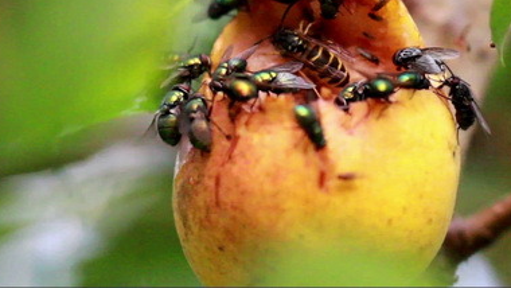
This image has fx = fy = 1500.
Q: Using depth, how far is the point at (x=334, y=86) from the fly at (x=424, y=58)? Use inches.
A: 0.6
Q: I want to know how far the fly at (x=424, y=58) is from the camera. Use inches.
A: 10.0
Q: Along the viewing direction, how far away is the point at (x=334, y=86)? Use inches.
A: 10.0
